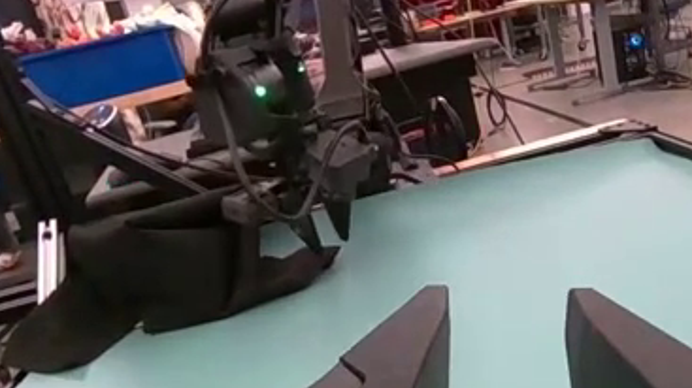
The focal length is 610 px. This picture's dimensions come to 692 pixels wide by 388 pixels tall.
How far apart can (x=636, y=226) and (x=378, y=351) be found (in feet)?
1.727

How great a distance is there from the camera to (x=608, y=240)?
1.712 feet

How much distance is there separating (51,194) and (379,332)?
75.6cm

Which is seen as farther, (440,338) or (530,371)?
(530,371)

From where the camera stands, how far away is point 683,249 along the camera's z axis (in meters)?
0.465

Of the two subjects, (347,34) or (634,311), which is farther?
(347,34)

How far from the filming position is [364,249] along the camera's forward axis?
64.8 centimetres

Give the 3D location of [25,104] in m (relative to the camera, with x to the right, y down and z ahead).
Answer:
(-0.350, -0.099, 0.744)

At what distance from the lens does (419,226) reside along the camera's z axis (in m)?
0.678

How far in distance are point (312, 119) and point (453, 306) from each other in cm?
23.3

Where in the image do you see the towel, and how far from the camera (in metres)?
(142,283), 0.624 metres

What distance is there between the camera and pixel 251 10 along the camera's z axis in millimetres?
556

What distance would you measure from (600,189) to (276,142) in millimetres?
355

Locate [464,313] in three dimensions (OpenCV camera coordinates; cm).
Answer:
(9.2, 9.2, 46.1)

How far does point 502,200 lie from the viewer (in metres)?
0.695

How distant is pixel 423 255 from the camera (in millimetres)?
596

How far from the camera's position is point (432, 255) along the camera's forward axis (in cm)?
59.0
